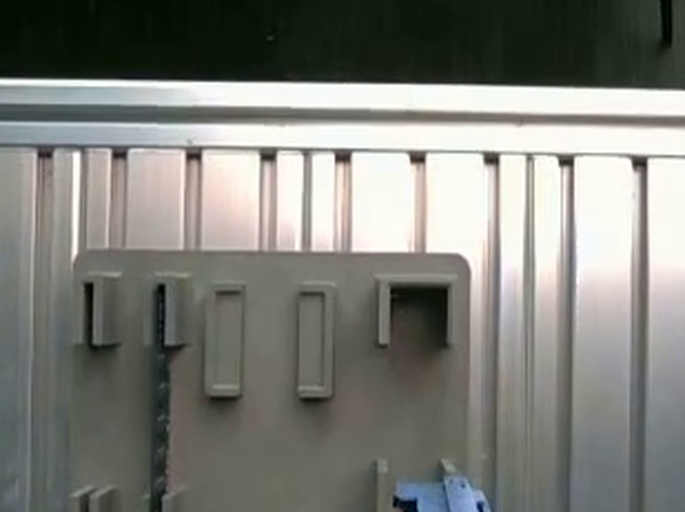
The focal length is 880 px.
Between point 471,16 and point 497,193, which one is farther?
point 471,16

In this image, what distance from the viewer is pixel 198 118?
1.557 ft

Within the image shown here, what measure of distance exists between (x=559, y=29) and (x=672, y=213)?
82.6cm

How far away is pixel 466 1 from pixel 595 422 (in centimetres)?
90.1

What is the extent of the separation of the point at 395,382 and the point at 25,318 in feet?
0.65

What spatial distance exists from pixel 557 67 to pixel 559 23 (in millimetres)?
63

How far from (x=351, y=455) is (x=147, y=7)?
99.5 cm

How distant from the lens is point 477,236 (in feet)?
1.51

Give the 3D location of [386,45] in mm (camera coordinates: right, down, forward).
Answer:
(64, -292, 1241)

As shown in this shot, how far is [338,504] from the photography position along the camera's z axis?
0.45 meters

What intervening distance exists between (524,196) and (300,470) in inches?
7.28

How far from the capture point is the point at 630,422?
0.45 metres

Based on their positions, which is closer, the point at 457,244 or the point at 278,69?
the point at 457,244

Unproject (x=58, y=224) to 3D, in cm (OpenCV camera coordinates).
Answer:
(-14.8, -1.6, 47.2)

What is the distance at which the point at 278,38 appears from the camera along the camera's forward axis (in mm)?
1261

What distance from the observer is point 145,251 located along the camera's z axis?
46.0cm

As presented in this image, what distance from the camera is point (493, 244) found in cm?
46.0

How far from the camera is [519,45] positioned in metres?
1.22

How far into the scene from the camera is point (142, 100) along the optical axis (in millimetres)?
471

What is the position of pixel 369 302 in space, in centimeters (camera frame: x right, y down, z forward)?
(1.4, 2.4, 45.1)

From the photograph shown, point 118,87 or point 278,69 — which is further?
point 278,69
